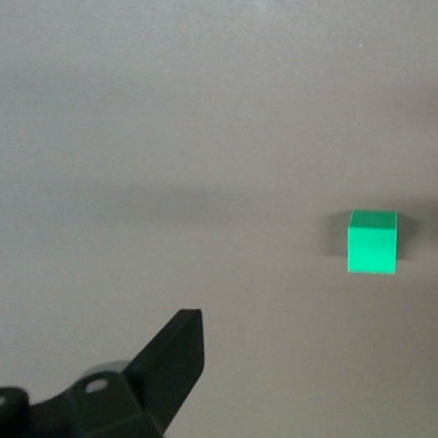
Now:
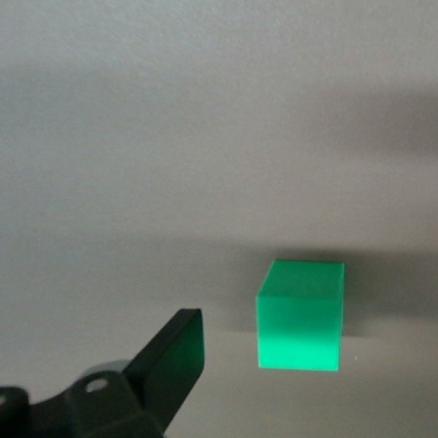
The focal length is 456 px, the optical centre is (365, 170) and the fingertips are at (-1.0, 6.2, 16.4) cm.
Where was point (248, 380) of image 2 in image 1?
[339, 279]
